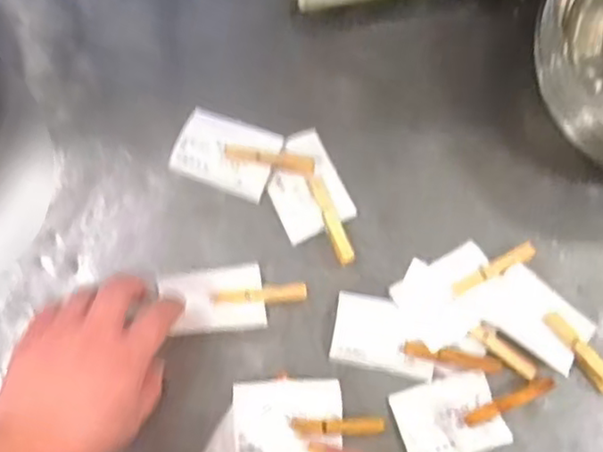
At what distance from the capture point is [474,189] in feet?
1.76

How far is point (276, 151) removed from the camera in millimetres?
518

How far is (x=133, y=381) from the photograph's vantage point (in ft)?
1.32

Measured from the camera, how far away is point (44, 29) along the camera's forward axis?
1.764 feet

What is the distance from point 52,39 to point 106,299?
0.811 ft

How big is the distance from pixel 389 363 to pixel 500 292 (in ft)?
0.33

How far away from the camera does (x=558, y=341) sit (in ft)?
1.65

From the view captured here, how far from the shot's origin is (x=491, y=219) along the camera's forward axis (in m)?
0.53

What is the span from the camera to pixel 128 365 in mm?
399

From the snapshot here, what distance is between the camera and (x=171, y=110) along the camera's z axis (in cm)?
53.6

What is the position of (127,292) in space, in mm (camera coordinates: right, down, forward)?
(-117, 45, 434)

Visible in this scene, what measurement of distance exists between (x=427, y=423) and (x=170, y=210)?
254mm

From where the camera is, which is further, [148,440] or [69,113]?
[69,113]

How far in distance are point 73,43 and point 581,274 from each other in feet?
1.47

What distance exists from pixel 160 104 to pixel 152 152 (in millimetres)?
42

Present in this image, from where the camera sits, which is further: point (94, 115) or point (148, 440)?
point (94, 115)

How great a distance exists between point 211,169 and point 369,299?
0.518ft

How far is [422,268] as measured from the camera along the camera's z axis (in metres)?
0.52

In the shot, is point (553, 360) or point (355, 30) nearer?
point (553, 360)

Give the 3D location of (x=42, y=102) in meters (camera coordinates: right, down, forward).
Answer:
(-0.209, -0.100, 0.520)

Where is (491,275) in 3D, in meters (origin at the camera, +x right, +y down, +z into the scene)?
(0.145, 0.038, 0.510)
